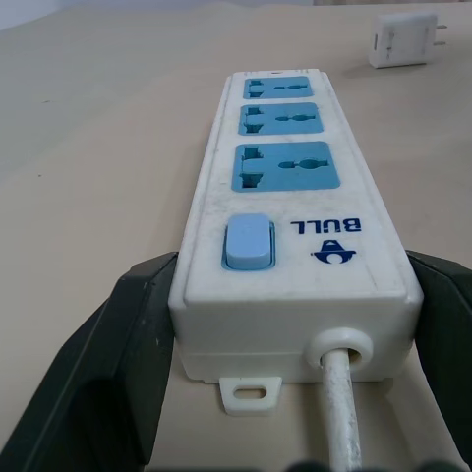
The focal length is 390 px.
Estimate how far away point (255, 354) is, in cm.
9.4
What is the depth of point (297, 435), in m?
0.093
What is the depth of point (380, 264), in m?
0.088
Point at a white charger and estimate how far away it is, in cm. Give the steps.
Position in the image: (406, 41)
Edge pixels: (372, 41), (435, 38)
Size in pixels = √((435 − 372)² + (41 − 38)²) = 63 px
Physical size ≈ 4.7 cm
Distance = focal length × physical size / size in pixels = 390 × 4.7 / 63 = 29.1 cm
